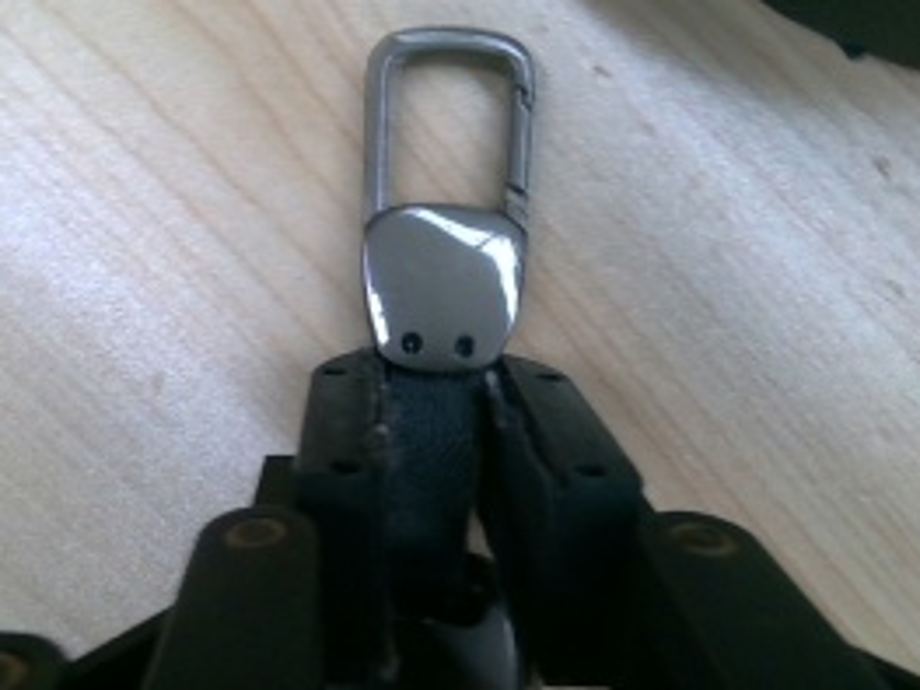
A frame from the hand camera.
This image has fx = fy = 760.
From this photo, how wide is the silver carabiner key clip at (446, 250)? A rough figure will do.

2 centimetres.

